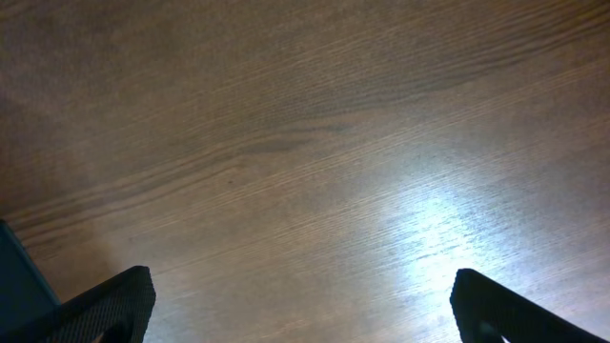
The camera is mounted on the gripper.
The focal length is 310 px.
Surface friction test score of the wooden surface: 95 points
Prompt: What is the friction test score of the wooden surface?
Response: 95 points

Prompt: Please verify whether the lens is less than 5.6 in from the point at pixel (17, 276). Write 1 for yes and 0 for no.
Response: 0

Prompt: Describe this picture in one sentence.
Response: A mostly bare brown wood-grain surface with a bright patch of reflected light, two black gripper fingertips at the bottom corners, and part of a dark blue-green object at the left edge.

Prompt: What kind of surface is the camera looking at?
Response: A brown wood-grain surface

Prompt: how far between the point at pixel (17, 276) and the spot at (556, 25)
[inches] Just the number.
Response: 20.8

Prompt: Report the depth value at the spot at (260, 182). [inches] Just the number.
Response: 11.3

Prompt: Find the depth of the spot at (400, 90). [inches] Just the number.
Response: 10.7

